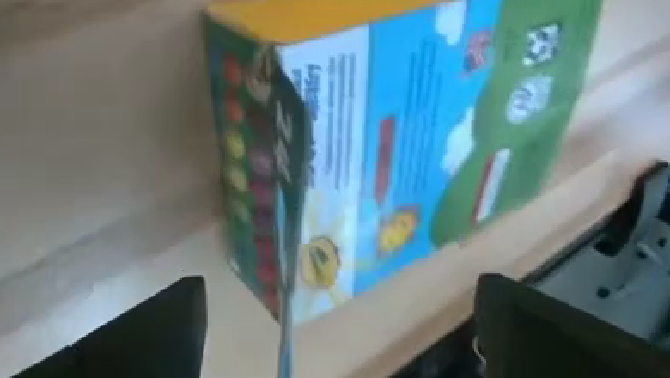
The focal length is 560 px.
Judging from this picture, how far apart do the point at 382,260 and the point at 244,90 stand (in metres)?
0.060

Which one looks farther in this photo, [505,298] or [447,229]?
[447,229]

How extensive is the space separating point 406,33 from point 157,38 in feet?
0.160

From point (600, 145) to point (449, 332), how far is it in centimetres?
11.2

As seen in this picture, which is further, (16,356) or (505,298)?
(16,356)

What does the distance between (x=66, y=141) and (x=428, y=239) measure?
0.307 feet

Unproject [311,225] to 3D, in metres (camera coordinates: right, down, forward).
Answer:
(-0.005, 0.008, 0.120)

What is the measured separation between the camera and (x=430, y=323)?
248mm

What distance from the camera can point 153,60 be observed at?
0.110 metres

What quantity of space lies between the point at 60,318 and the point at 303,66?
0.270ft

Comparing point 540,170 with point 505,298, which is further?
point 540,170

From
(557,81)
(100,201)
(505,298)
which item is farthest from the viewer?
(557,81)

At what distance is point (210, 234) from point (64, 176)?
4.2cm

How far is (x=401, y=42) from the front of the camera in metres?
0.110

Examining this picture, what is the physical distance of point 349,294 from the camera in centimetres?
14.2

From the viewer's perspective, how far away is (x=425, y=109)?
12.4cm

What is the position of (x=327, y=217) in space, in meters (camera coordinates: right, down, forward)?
(-0.002, 0.006, 0.122)

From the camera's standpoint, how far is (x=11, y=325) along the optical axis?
11.7 centimetres

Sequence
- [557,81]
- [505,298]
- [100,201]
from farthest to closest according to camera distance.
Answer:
[557,81] → [100,201] → [505,298]

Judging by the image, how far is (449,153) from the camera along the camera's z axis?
0.450ft

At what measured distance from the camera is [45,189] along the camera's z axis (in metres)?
0.108

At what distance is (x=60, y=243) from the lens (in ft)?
0.380

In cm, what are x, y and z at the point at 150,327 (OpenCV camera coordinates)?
(-2.7, 2.0, 7.8)
